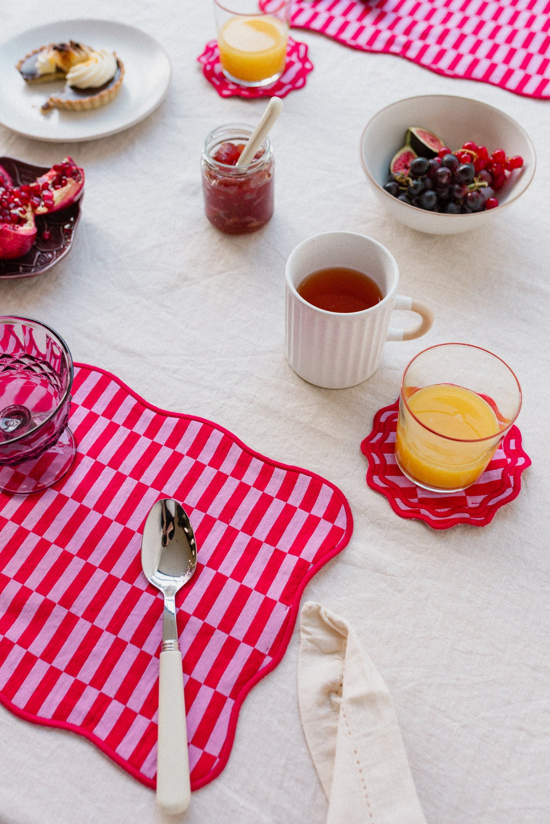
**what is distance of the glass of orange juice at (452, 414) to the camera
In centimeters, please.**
64.0 centimeters

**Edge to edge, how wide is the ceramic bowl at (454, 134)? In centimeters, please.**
14.9 centimeters

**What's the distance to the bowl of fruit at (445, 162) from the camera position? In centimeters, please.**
73.4 centimeters

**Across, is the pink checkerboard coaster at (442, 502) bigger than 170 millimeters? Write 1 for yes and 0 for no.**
0

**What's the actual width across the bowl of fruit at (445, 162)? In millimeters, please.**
144 millimeters

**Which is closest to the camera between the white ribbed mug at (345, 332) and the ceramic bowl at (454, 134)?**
the white ribbed mug

